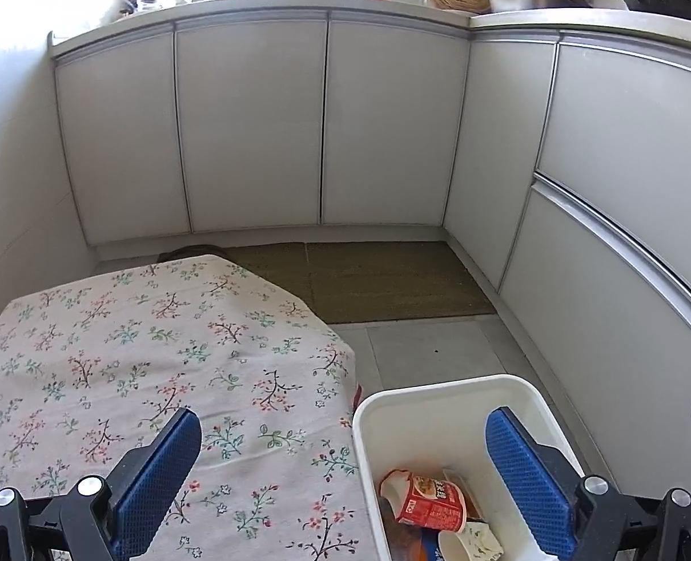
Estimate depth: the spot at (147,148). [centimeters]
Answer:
Approximately 83.1 centimeters.
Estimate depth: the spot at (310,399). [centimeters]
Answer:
Approximately 33.8 centimeters.
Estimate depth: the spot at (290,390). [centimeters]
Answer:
Approximately 34.7 centimeters.
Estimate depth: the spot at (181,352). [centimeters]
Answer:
Approximately 37.8 centimeters.
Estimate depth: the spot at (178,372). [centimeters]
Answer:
Approximately 35.2 centimeters.
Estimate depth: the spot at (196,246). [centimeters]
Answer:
Approximately 104.9 centimeters.
